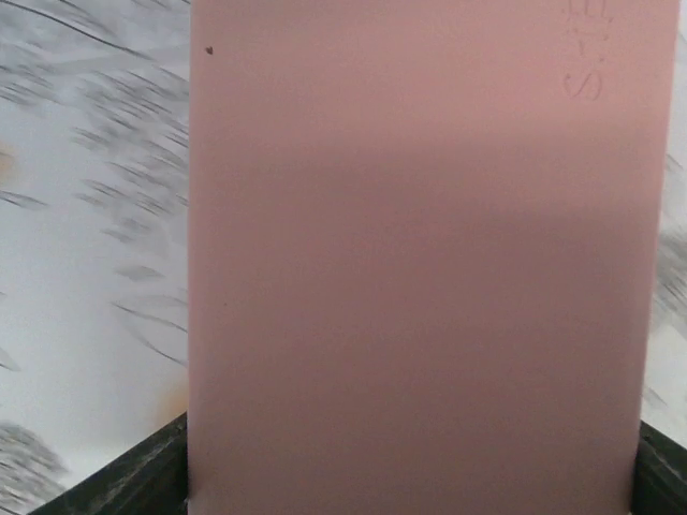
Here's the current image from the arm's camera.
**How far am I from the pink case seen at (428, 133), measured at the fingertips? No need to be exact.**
0.06 metres

